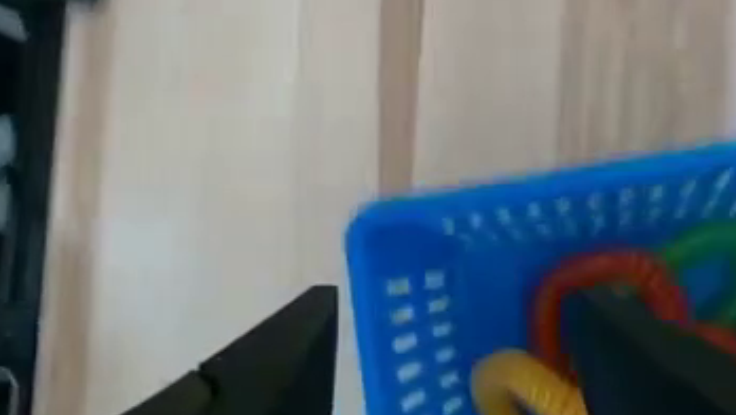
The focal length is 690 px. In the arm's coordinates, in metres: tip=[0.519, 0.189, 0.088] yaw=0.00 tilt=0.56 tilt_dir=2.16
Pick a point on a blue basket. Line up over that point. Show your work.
Blue basket: at (455, 253)
Going straight down, the gripper lands at: (539, 290)
Error right in the picture ≈ -0.024 m
Error up in the picture ≈ 0.010 m
Picture right, in the arm's axes = (cos(yaw), sin(yaw)) = (cos(0.00), sin(0.00)) = (1.000, 0.000)
Picture up, in the arm's axes = (-sin(yaw), cos(yaw)) = (0.000, 1.000)
Move = error right × picture right + error up × picture up = -0.024 × (1.000, 0.000) + 0.010 × (0.000, 1.000) = (-0.024, 0.010) m
Goal = tip + move = (0.519, 0.189) + (-0.024, 0.010) = (0.495, 0.199) m
Length of the move = √((-0.024)² + 0.010²) = 0.026 m
Lined up to begin with (within 0.02 m)? 0.026 ≥ 0.02, so no
